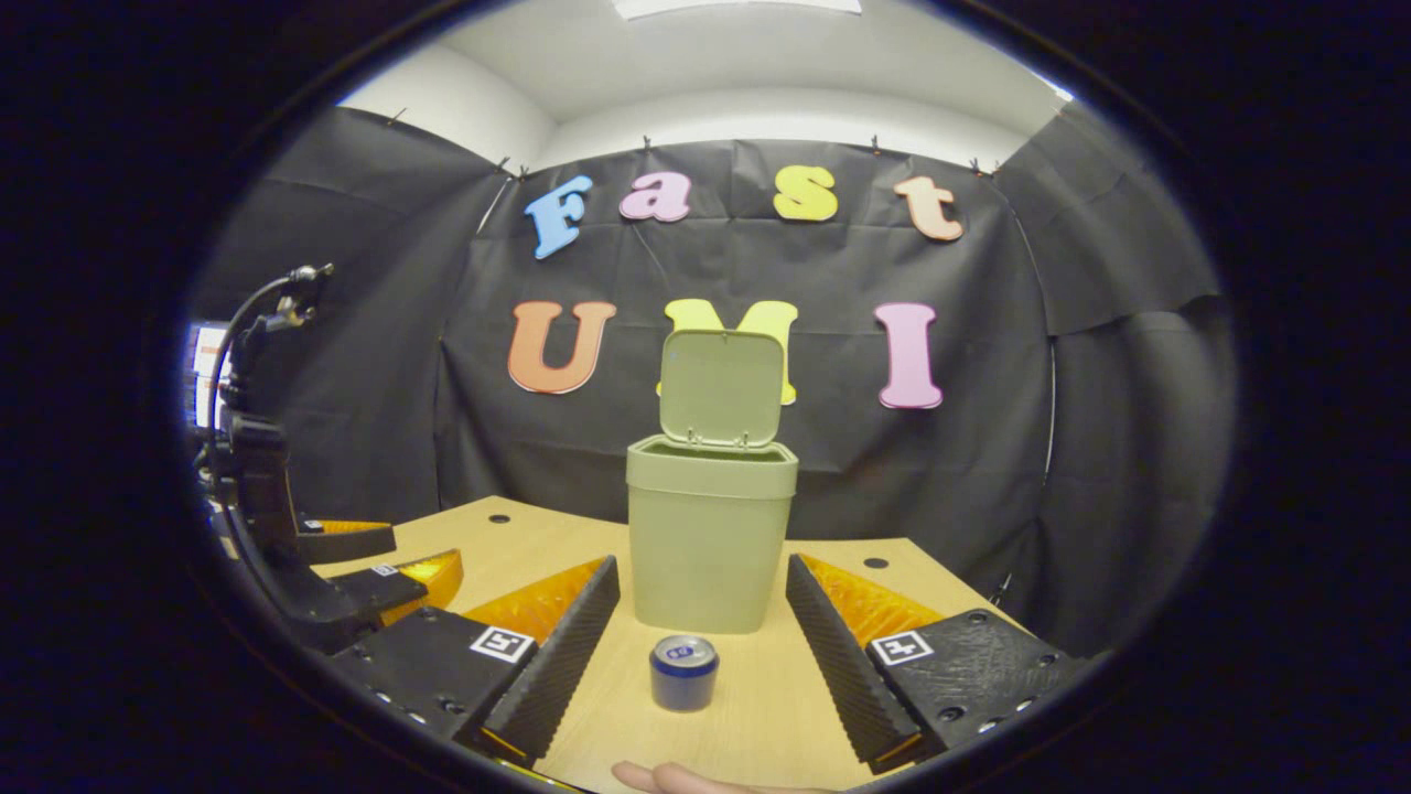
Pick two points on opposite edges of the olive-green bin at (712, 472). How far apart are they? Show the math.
True size ≈ 18.9 cm
Edges: (627, 481), (795, 481)
Size in pixels = 795 − 627 = 168 px
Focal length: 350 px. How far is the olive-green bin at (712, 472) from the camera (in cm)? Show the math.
Distance = focal length × true size / size in pixels = 350 × 18.9 / 168 = 39.4 cm
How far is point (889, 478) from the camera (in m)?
0.776
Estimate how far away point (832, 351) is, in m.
0.833
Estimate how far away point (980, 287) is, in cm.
69.3
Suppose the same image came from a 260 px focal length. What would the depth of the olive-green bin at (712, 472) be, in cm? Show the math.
Distance = focal length × true size / size in pixels = 260 × 18.9 / 168 = 29.2 cm
